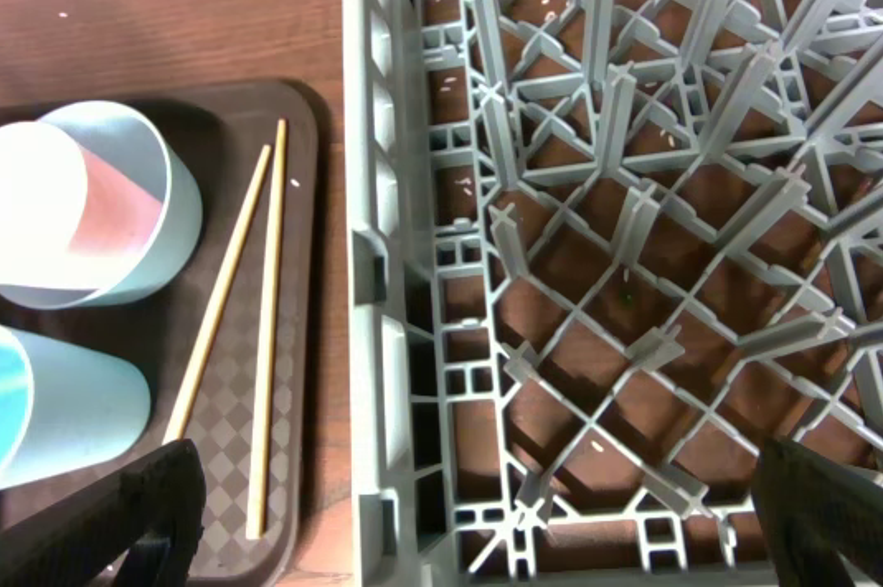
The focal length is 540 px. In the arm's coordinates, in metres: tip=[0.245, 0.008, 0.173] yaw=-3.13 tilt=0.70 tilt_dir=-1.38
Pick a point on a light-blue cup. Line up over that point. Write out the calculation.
Light-blue cup: at (51, 396)
Going straight down, the gripper lands at: (537, 450)
Offset right in the picture ≈ -0.211 m
Offset up in the picture ≈ 0.021 m
Picture right, in the arm's axes = (cos(yaw), sin(yaw)) = (cos(-3.13), sin(-3.13)) = (-1.000, -0.012)
Picture up, in the arm's axes = (-sin(yaw), cos(yaw)) = (0.012, -1.000)
Move = offset right × picture right + offset up × picture up = -0.211 × (-1.000, -0.012) + 0.021 × (0.012, -1.000) = (0.211, -0.018) m
Target = tip + move = (0.245, 0.008) + (0.211, -0.018) = (0.456, -0.010) m
Length of the move = √(0.211² + (-0.018)²) = 0.212 m
Lined up before the move (within 0.02 m)? 0.212 ≥ 0.02, so no
